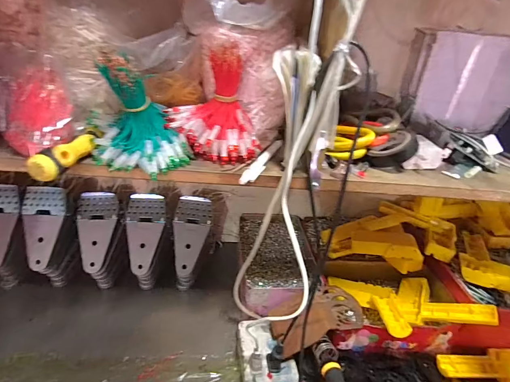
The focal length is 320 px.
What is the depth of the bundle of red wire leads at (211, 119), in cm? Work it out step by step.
Endpoints: (227, 42), (227, 164)
Actual size: about 14.1 cm
Apparent size = 164 - 42 = 122 px
Distance = focal length * actual size / apparent size = 320 * 14.1 / 122 = 37.0 cm
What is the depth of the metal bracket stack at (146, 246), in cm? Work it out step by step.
Endpoints: (145, 193), (145, 290)
Actual size: about 17.6 cm
Apparent size = 290 - 193 = 97 px
Distance = focal length * actual size / apparent size = 320 * 17.6 / 97 = 58.1 cm
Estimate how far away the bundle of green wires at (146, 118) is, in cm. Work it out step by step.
Endpoints: (124, 55), (124, 171)
Actual size: about 12.1 cm
Apparent size = 171 - 55 = 116 px
Distance = focal length * actual size / apparent size = 320 * 12.1 / 116 = 33.4 cm
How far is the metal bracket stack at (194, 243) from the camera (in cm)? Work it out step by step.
Endpoints: (194, 195), (187, 290)
Actual size: about 17.5 cm
Apparent size = sqrt((194 - 187)^2 + (290 - 195)^2) = 95 px
Distance = focal length * actual size / apparent size = 320 * 17.5 / 95 = 58.9 cm
